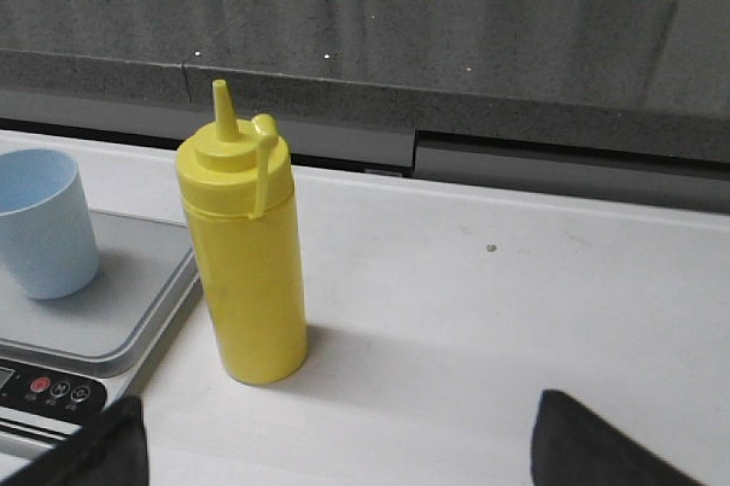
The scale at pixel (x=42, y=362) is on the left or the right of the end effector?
Left
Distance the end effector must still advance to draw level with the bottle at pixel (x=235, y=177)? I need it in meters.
Approx. 0.195m
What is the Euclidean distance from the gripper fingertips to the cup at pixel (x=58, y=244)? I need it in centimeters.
Approx. 32.9cm
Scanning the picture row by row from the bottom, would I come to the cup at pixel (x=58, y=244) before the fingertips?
No
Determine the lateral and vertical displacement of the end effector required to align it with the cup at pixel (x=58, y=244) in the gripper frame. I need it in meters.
Left by 0.186m, then down by 0.045m
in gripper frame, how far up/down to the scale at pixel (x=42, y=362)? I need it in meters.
Down by 0.123m
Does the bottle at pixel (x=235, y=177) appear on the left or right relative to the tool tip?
Left
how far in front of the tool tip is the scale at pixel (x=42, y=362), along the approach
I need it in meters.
Approx. 0.253m
